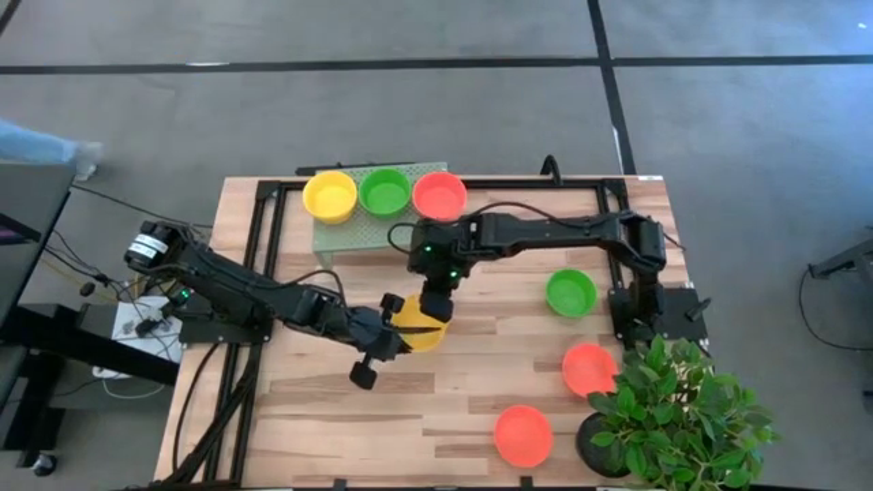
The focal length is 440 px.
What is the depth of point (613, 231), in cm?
66.9
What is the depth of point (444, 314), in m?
0.798
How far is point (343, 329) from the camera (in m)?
0.715
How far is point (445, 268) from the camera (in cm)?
81.7
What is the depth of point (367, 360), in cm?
83.6
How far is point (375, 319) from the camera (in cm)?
73.3
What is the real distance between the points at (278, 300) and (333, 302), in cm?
8.9
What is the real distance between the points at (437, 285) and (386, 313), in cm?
11.2
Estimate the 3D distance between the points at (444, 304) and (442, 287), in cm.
4.6
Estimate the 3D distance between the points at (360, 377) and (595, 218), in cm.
50.3
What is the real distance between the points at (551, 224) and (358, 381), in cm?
45.3
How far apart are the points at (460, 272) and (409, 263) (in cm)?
9.5
